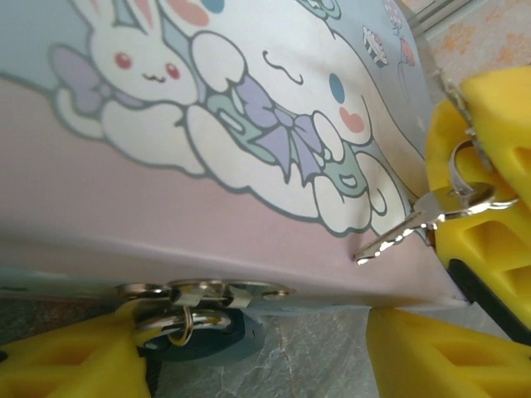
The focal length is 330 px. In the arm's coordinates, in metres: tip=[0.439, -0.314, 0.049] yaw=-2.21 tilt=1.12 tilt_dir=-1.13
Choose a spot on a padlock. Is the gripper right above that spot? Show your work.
Padlock: pixel (208, 339)
Spot straight below the gripper: (265, 320)
Error right in the picture: about -0.020 m
Error up in the picture: about -0.006 m
Picture right, in the arm's axes = (cos(yaw), sin(yaw)) = (cos(-2.21), sin(-2.21)) = (-0.597, -0.803)
Picture up, in the arm's axes = (-sin(yaw), cos(yaw)) = (0.803, -0.597)
Move = error right * picture right + error up * picture up = -0.020 * (-0.597, -0.803) + (-0.006) * (0.803, -0.597) = (0.007, 0.020) m
New position = tip + move = (0.439, -0.314) + (0.007, 0.020) = (0.446, -0.294) m
Distance to move = sqrt(0.007^2 + 0.020^2) = 0.021 m
Lined up (within 0.02 m)? 0.021 >= 0.02, so no
